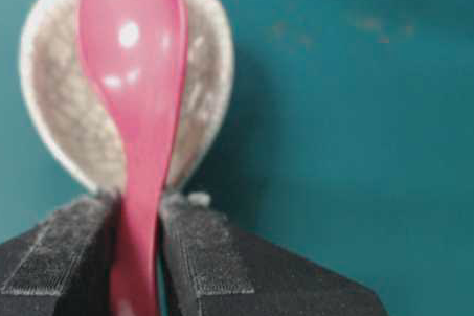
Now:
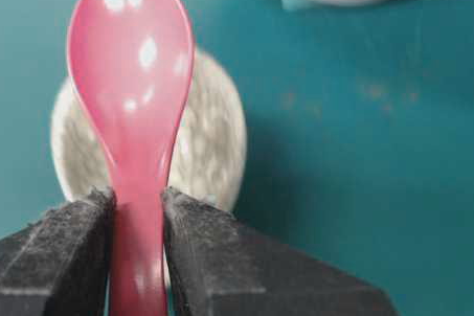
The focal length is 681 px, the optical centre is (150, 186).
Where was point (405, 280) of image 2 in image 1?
[397, 218]
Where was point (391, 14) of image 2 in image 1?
out of view
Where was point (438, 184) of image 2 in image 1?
[435, 120]
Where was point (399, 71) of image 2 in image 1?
[396, 3]
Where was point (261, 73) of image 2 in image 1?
[249, 2]
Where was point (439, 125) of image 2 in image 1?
[437, 59]
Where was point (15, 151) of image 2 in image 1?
out of view
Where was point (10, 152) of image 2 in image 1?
out of view
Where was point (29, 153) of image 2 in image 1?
out of view
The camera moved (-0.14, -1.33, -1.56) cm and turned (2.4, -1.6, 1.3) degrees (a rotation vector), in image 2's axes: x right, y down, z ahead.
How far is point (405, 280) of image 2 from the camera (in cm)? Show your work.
Same point in image 1: (397, 218)
Lens distortion: small
Corrected for the turn = (397, 218) rotated by (-2.4, 1.6, -1.3) degrees = (420, 241)
Disparity in y = 241 - 280 = -39 px
Pixels from centre = 241 - 186 = 55 px
Depth = (focal length * move down - pixels from centre * move ahead) / disparity = (681 * (-1.33) - 55 * (-1.56)) / (-39) = (-905.73 - (-85.8)) / (-39) = -819.93 / (-39) = 21.0 cm
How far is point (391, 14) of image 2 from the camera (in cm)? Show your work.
Same point in image 1: out of view, so can't triangulate
Estimated depth ≈ 27.1 cm
